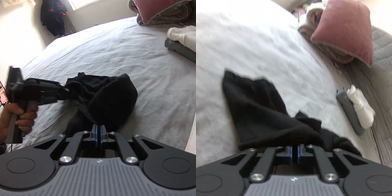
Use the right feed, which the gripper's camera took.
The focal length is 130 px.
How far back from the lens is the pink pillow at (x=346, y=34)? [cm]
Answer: ~61.5 centimetres
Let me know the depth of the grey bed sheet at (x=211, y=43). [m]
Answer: ~0.194 metres
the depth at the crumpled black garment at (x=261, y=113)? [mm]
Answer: ~149 millimetres
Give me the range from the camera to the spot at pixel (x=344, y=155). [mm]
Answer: ~81 millimetres
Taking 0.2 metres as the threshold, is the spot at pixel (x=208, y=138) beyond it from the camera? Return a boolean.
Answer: false
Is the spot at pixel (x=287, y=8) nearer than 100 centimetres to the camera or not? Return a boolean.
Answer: false
